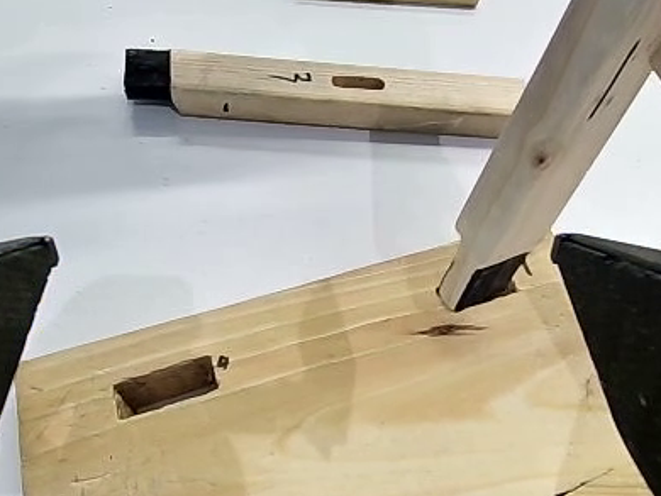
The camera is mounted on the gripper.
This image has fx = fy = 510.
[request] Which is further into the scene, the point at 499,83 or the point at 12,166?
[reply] point at 499,83
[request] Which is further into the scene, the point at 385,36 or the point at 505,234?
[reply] point at 385,36
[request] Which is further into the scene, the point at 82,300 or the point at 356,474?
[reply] point at 82,300
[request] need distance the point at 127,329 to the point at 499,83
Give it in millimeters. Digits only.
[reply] 256
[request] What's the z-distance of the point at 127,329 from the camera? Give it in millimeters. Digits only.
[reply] 228
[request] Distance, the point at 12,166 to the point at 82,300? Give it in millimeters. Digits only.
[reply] 90
